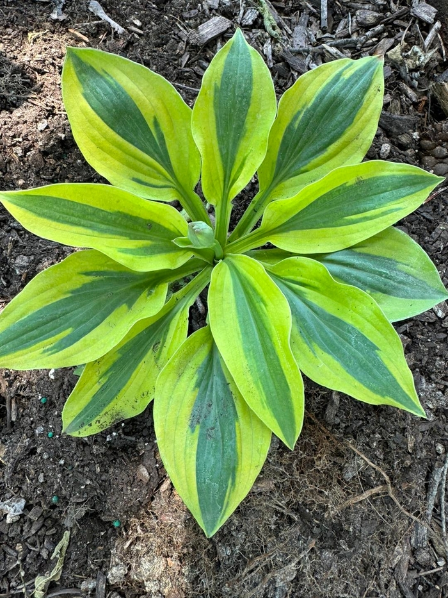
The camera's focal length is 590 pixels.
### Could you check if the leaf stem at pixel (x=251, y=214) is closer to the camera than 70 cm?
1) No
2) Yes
2)

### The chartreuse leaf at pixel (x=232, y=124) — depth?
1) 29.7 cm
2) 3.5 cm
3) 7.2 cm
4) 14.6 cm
1)

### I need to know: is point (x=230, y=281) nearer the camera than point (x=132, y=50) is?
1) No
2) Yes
2)

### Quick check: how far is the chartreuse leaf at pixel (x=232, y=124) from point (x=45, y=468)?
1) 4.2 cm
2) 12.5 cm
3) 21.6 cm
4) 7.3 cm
3)

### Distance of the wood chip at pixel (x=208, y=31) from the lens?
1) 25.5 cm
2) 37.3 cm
2)

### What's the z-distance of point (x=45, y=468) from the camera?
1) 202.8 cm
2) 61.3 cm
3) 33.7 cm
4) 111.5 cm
3)

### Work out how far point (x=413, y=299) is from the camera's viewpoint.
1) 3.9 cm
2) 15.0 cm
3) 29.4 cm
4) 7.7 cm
3)

